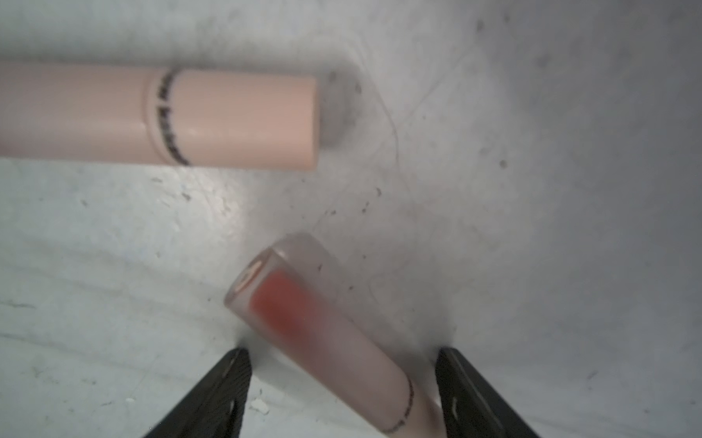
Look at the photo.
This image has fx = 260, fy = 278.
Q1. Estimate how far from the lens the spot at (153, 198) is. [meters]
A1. About 0.070m.

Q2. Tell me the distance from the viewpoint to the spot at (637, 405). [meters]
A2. About 0.111m.

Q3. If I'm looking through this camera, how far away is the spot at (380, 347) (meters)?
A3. About 0.094m.

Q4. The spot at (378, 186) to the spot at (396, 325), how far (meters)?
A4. About 0.047m.

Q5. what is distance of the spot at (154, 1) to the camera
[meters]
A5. About 0.054m.

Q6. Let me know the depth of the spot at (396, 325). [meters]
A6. About 0.090m.

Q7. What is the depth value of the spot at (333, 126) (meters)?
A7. About 0.065m.

